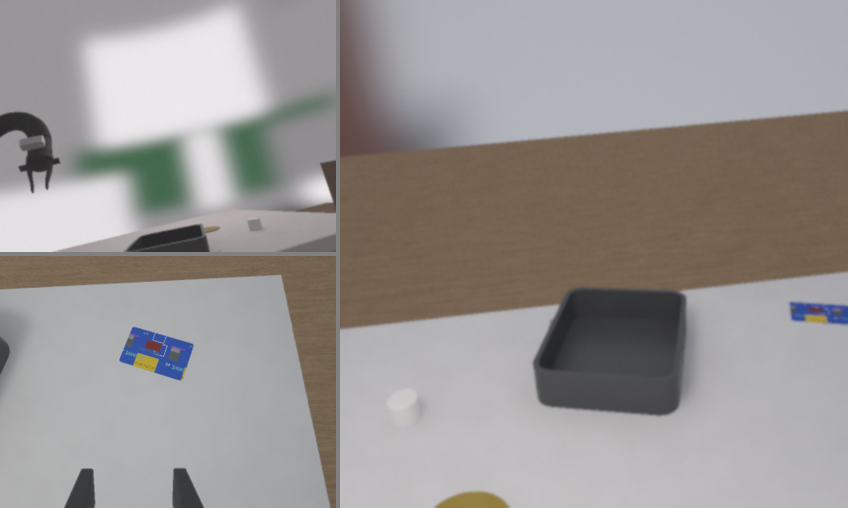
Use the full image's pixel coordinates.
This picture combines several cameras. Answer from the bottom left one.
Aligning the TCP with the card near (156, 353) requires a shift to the right.
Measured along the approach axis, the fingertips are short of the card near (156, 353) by 27 centimeters.
